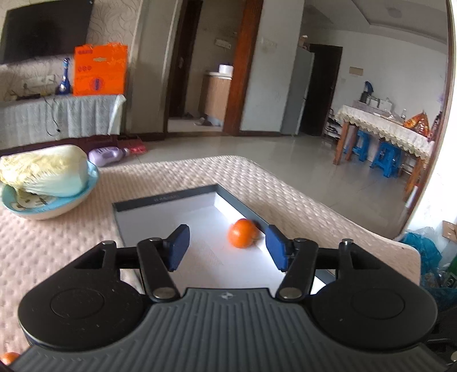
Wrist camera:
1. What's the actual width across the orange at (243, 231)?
about 0.040 metres
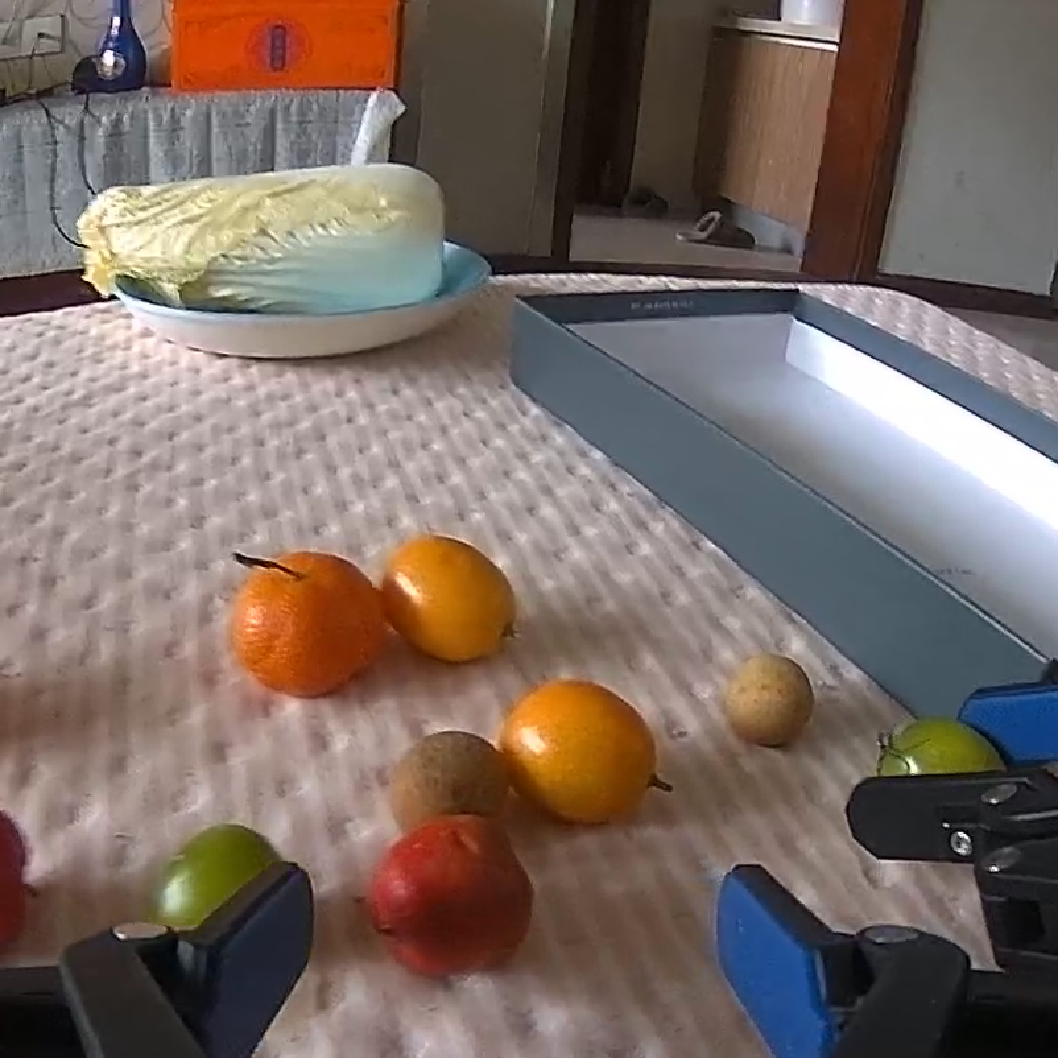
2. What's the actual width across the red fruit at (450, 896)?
about 0.029 metres
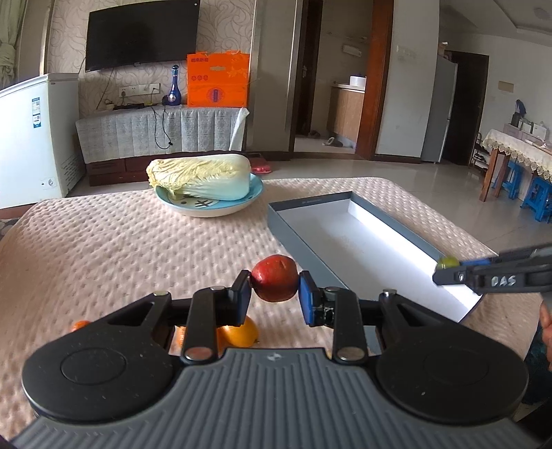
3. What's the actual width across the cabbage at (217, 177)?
about 0.073 metres
